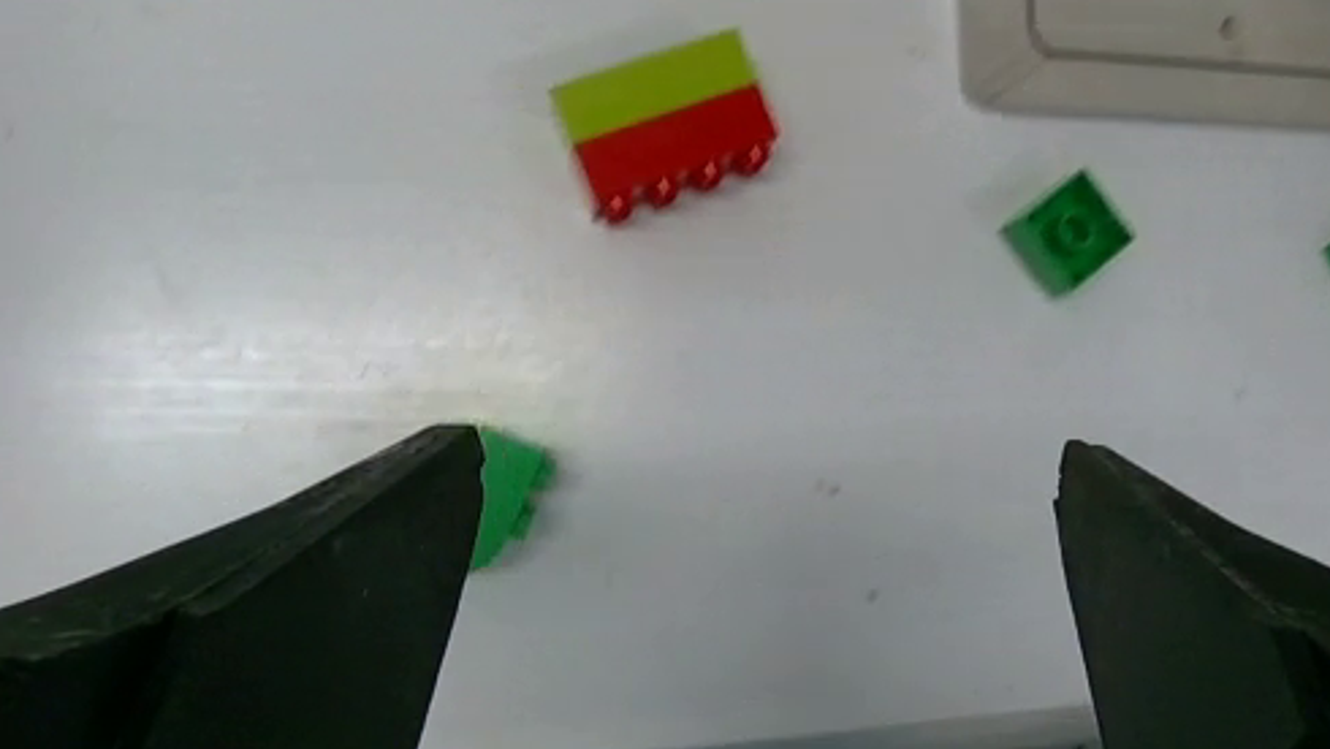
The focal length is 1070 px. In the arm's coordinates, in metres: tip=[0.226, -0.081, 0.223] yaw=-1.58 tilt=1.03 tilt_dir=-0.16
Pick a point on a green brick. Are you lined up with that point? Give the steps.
Green brick: pixel (1068, 234)
Spot straight below the gripper: (641, 469)
Error right in the picture ≈ 0.147 m
Error up in the picture ≈ 0.083 m
Picture right, in the arm's axes = (cos(yaw), sin(yaw)) = (cos(-1.58), sin(-1.58)) = (-0.009, -1.000)
Picture up, in the arm's axes = (-sin(yaw), cos(yaw)) = (1.000, -0.009)
Move = error right * picture right + error up * picture up = 0.147 * (-0.009, -1.000) + 0.083 * (1.000, -0.009) = (0.082, -0.148) m
Target = tip + move = (0.226, -0.081) + (0.082, -0.148) = (0.308, -0.229) m
Distance to move = sqrt(0.082^2 + (-0.148)^2) = 0.169 m
Lined up (within 0.02 m)? 0.169 >= 0.02, so no
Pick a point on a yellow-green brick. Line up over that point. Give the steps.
Yellow-green brick: pixel (693, 71)
Spot straight below the gripper: (641, 469)
Error right in the picture ≈ 0.011 m
Error up in the picture ≈ 0.124 m
Picture right, in the arm's axes = (cos(yaw), sin(yaw)) = (cos(-1.58), sin(-1.58)) = (-0.009, -1.000)
Picture up, in the arm's axes = (-sin(yaw), cos(yaw)) = (1.000, -0.009)
Move = error right * picture right + error up * picture up = 0.011 * (-0.009, -1.000) + 0.124 * (1.000, -0.009) = (0.124, -0.012) m
Target = tip + move = (0.226, -0.081) + (0.124, -0.012) = (0.350, -0.093) m
Distance to move = sqrt(0.124^2 + (-0.012)^2) = 0.125 m
Lined up to begin with (within 0.02 m)? 0.125 >= 0.02, so no
